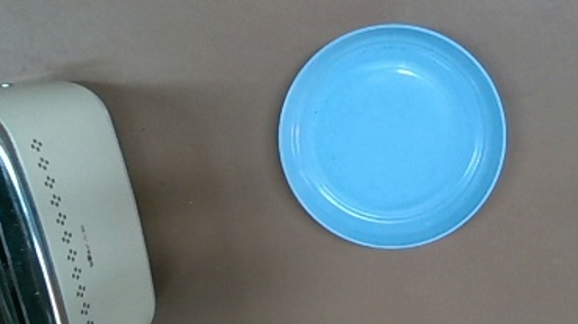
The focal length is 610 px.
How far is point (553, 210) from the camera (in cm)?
56.4
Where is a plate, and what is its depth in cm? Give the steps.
Location: (393, 124)
Edge pixels: (286, 172), (498, 101)
Size in pixels = √((498 - 286)² + (172 - 101)²) = 224 px
Actual size ≈ 19.7 cm
Depth = focal length × actual size / size in pixels = 610 × 19.7 / 224 = 53.6 cm
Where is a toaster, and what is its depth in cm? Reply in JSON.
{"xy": [0, 179], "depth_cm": 37.3}
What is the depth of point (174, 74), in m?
0.547
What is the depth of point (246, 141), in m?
0.555
